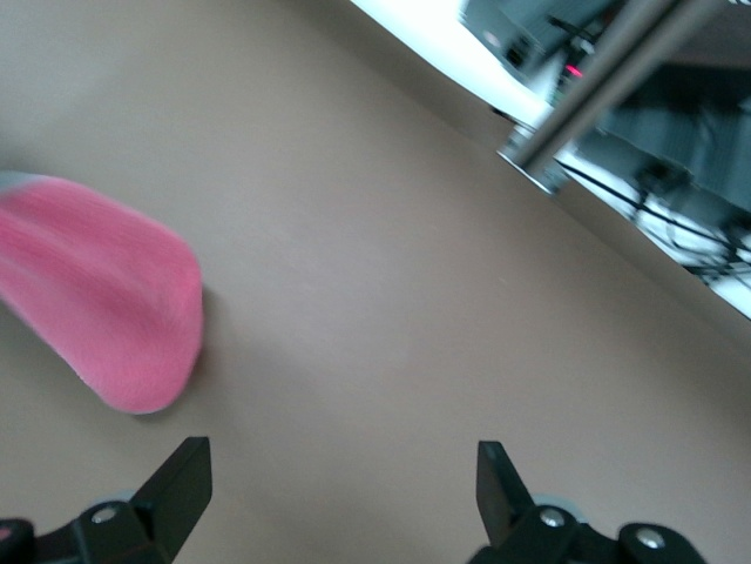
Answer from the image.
1. Question for the scene: gripper goes 18 cm ahead in its facing direction — is the metal post seen at (610, 71) still beyond it?
Yes.
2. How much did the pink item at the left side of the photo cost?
The photo doesn't show a price, so I can't tell what it cost.
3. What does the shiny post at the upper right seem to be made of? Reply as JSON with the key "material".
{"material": "metal"}
4. For the metal post seen at (610, 71), what's the left/right correction for the gripper? Use a full sentence.
The left/right displacement of the metal post seen at (610, 71) relative to the tool tip is 20.5 cm to the right.
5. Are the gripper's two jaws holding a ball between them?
No, nothing is between them.
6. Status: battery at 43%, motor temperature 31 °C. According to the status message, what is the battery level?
The battery level is 43%.
